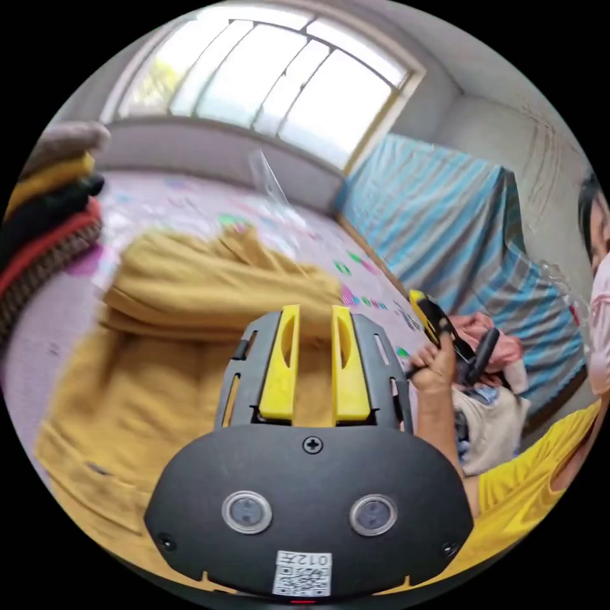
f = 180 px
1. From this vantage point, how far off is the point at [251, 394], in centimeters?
7cm
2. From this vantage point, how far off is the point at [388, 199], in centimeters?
119cm
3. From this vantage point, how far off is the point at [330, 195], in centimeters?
175cm
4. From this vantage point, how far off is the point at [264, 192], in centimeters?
119cm
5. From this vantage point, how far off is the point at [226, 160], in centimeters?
118cm
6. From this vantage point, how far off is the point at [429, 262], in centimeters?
92cm
